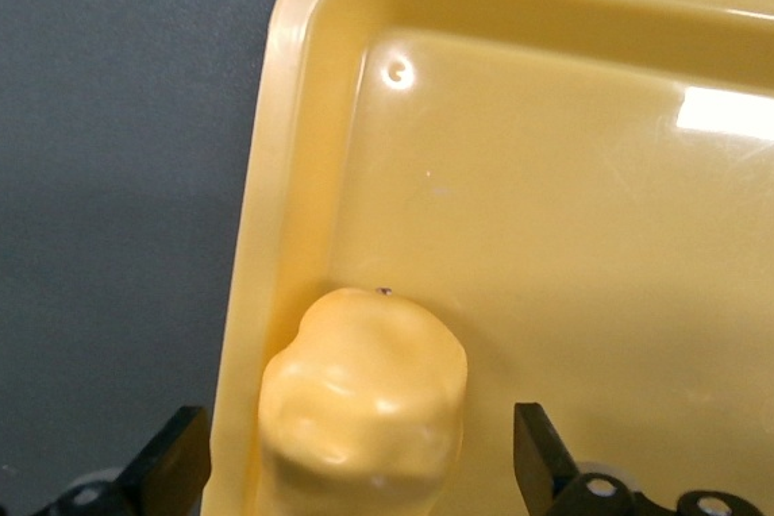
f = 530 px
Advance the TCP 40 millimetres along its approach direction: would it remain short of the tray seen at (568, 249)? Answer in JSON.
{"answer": false}

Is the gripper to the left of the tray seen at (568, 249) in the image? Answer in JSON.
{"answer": true}

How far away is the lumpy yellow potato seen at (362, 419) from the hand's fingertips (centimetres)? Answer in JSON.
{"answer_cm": 1.9}

